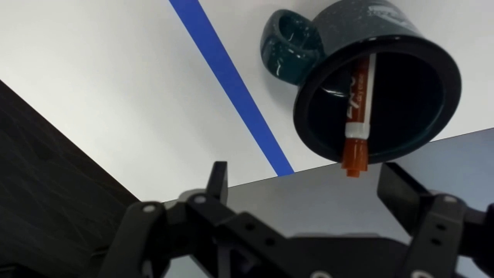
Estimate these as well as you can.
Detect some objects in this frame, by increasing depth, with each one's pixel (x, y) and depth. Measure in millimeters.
1. dark green mug: [417, 90]; 199 mm
2. orange marker: [355, 156]; 204 mm

